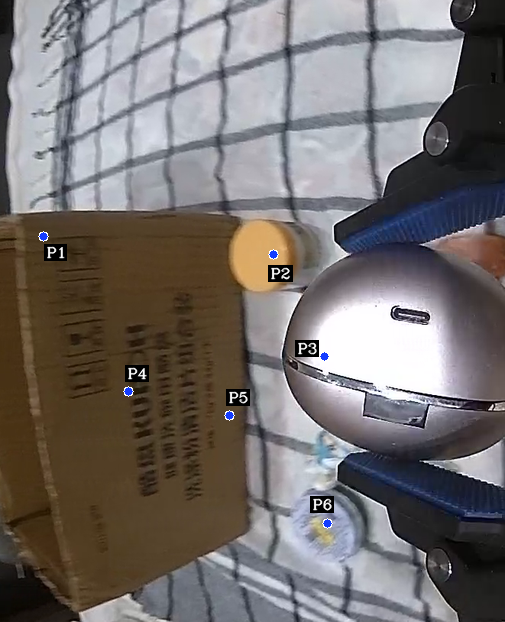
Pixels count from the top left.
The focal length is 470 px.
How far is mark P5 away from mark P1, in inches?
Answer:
6.6 inches
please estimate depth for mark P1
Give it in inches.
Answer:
8.3 inches
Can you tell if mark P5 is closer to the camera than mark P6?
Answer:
no
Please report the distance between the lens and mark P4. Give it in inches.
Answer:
9.7 inches
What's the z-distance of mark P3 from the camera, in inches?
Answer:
4.3 inches
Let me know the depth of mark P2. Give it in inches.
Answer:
9.8 inches
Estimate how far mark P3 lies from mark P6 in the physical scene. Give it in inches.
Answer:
7.8 inches
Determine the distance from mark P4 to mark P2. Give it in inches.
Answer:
4.2 inches
